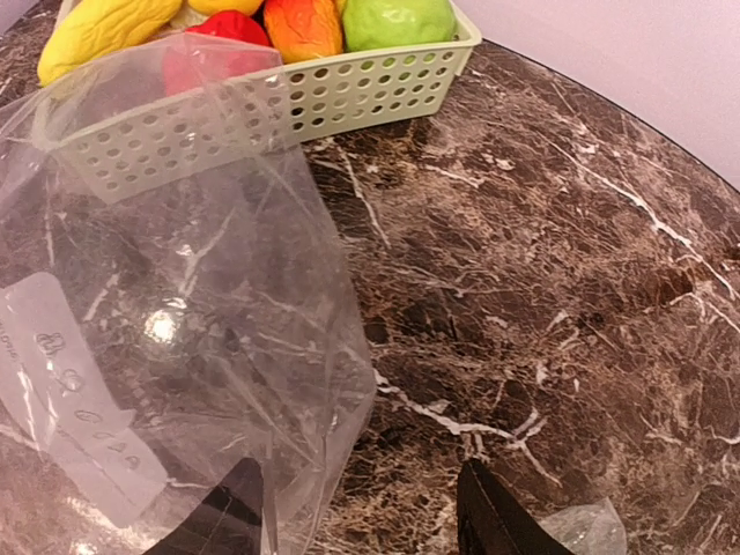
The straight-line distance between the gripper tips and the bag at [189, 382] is 6.2 inches.
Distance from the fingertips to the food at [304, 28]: 9.7 inches.
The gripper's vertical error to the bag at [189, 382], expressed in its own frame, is 2.4 inches down.
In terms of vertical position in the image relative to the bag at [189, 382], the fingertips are further down.
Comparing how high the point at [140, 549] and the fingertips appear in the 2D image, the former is lower.
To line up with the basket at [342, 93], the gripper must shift left.
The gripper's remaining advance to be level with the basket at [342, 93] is 8.0 inches.
